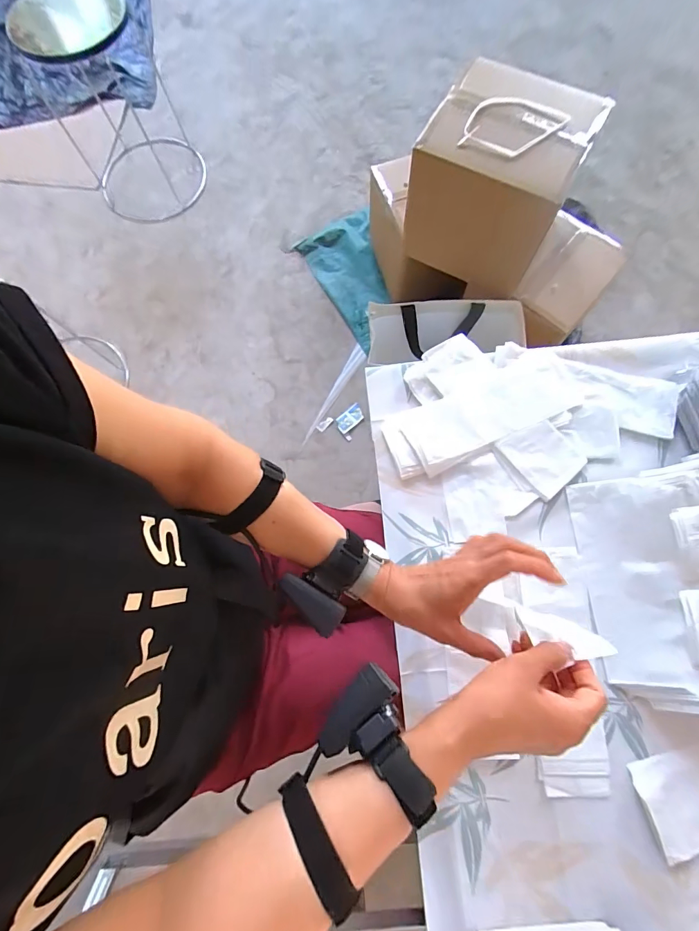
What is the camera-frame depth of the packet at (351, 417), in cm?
114.7
